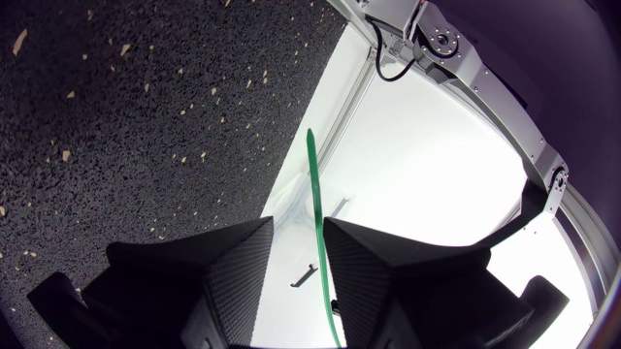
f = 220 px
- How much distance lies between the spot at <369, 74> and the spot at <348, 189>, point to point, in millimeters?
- About 415 millimeters
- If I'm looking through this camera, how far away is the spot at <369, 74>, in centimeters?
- About 58.7 centimeters
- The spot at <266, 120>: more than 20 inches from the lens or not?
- No
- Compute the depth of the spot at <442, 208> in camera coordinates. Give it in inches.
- About 25.9 inches
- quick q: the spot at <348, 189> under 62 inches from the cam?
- Yes
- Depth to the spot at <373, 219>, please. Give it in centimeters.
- About 79.9 centimeters
